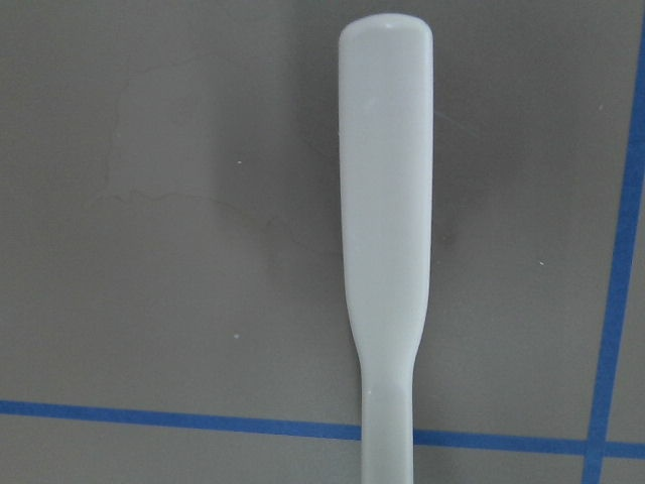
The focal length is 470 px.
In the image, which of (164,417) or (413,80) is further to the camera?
(164,417)

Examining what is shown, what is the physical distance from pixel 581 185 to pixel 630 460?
0.164m

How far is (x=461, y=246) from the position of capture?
253 mm

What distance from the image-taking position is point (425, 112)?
19.2 cm

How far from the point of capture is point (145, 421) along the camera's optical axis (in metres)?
0.301

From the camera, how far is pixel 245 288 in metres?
0.273

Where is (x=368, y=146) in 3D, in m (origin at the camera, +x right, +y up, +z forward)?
(0.019, 0.039, 0.194)

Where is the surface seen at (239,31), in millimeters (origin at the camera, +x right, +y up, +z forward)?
(-44, 109, 242)

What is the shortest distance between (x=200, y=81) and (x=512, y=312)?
21.2 centimetres

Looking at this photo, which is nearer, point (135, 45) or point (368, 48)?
point (368, 48)

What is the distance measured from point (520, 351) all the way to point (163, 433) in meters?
0.227

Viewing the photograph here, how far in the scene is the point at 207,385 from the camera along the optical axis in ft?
0.953

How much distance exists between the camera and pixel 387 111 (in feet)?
0.621

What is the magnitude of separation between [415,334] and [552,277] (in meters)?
0.091

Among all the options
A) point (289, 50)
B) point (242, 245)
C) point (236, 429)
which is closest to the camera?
point (289, 50)

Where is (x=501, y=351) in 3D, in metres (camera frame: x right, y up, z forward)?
(0.100, -0.063, 0.263)

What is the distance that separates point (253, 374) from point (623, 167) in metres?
0.233

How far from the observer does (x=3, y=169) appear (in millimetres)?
274

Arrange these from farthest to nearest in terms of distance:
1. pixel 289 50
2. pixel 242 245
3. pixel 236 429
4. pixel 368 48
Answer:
pixel 236 429, pixel 242 245, pixel 289 50, pixel 368 48

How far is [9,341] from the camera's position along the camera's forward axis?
0.300m

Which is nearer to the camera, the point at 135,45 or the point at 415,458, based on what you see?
the point at 135,45

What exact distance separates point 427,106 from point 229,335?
17.5 centimetres

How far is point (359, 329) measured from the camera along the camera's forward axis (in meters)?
0.219
